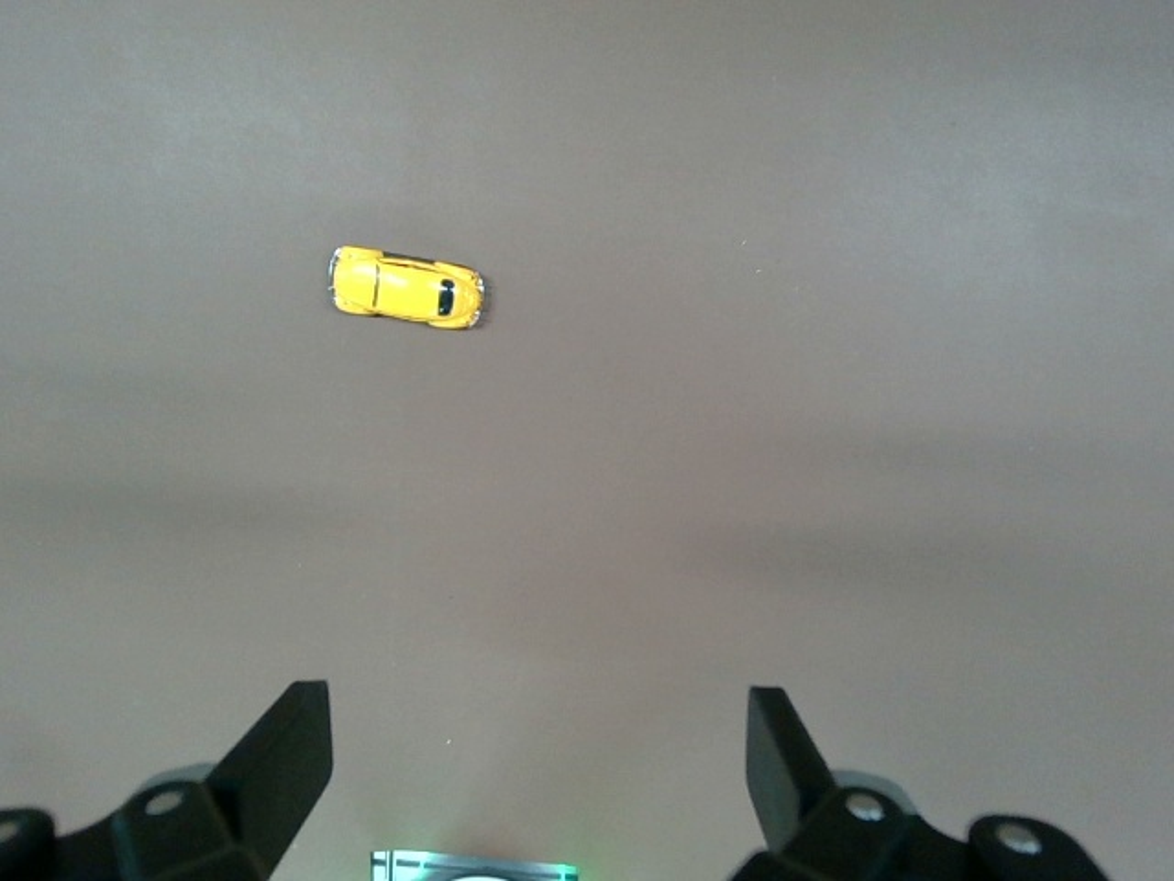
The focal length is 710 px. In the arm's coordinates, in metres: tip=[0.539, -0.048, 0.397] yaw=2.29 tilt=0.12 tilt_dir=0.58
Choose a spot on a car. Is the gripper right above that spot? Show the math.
Car: at (373, 283)
Where the gripper would land: (580, 399)
Error right in the image: about -0.144 m
Error up in the image: about 0.091 m
Image right, in the arm's axes = (cos(yaw), sin(yaw)) = (cos(2.29), sin(2.29)) = (-0.659, 0.752)
Image up, in the arm's axes = (-sin(yaw), cos(yaw)) = (-0.752, -0.659)
Move = error right * image right + error up * image up = -0.144 * (-0.659, 0.752) + 0.091 * (-0.752, -0.659) = (0.026, -0.168) m
Target = tip + move = (0.539, -0.048) + (0.026, -0.168) = (0.565, -0.216) m
Length of the move = sqrt(0.026^2 + (-0.168)^2) = 0.170 m
Lined up (within 0.02 m)? 0.170 >= 0.02, so no
